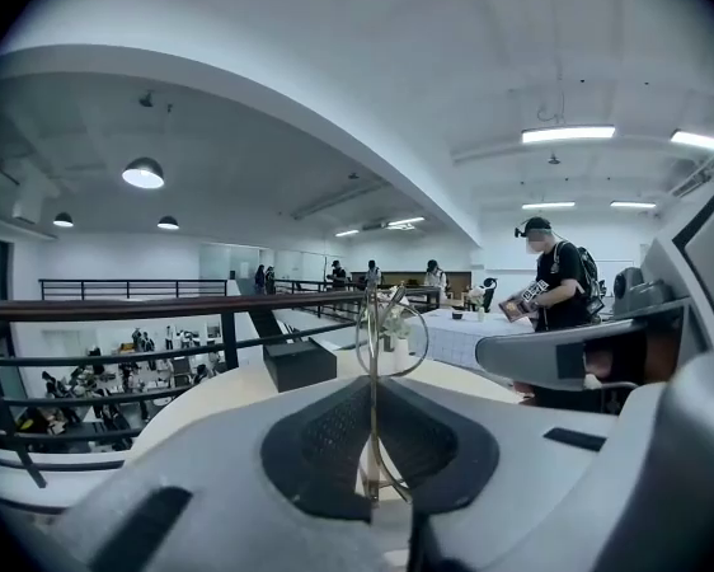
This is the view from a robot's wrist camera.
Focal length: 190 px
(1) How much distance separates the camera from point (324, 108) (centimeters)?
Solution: 98.0 cm
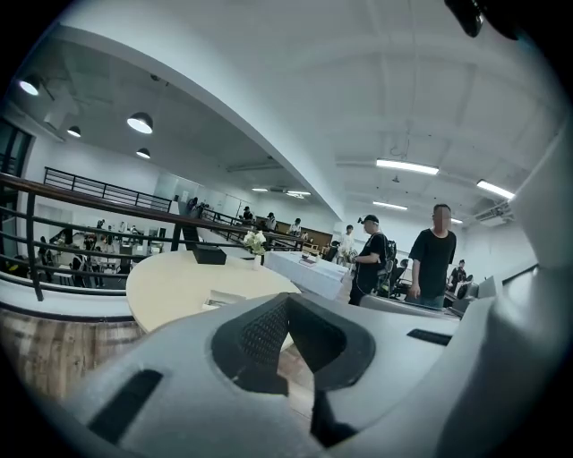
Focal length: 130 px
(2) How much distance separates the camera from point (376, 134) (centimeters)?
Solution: 218.7 cm
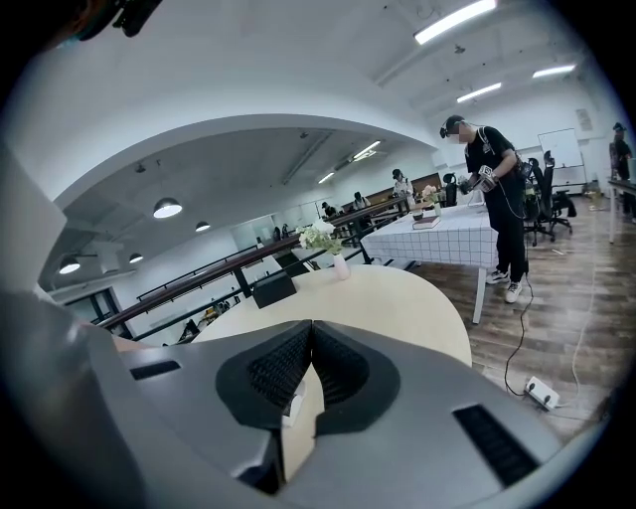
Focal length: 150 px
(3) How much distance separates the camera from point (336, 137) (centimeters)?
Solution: 374.0 cm
